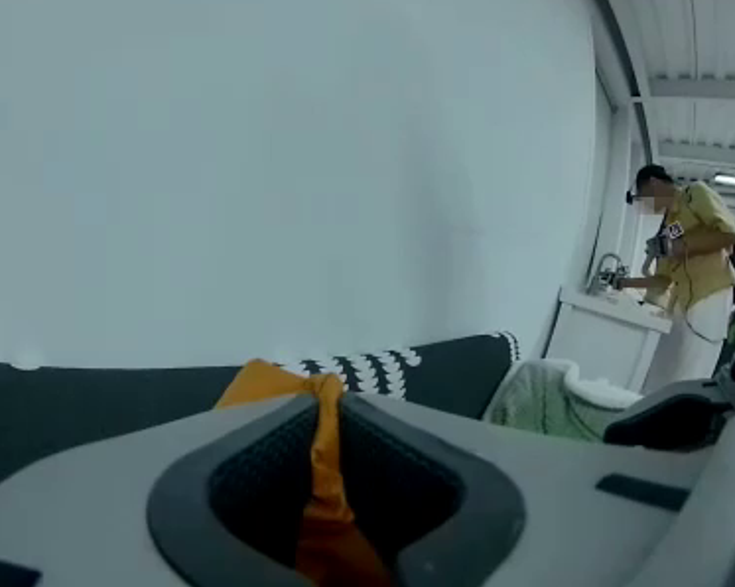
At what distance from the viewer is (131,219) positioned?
29.9cm

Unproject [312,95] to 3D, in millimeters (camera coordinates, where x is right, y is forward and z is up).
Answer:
(-80, 391, 305)

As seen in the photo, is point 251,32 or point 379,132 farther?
point 379,132

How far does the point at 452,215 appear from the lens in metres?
0.66

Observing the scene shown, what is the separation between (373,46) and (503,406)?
34.97 inches

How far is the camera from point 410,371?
0.62m

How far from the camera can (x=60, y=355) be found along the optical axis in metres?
0.28

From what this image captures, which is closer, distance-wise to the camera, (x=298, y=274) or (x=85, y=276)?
(x=85, y=276)

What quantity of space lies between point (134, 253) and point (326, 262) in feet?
0.95

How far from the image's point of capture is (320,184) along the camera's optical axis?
0.45 m

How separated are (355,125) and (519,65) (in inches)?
26.48

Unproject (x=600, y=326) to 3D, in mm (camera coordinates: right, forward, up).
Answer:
(987, 1136, -162)

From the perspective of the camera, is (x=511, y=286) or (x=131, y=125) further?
(x=511, y=286)

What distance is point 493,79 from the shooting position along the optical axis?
641 millimetres

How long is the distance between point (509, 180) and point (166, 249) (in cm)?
84.5

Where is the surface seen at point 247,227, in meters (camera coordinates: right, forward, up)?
(-0.172, 0.397, 0.093)

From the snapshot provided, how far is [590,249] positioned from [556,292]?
5.033ft

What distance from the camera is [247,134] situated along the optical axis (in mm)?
355

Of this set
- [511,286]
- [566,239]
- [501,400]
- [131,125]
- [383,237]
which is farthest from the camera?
[566,239]

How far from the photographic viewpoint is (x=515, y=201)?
2.700 ft

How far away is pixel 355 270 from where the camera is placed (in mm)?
535

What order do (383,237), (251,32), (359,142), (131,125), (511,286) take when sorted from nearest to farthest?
(131,125), (251,32), (359,142), (383,237), (511,286)

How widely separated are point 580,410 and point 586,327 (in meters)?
0.68
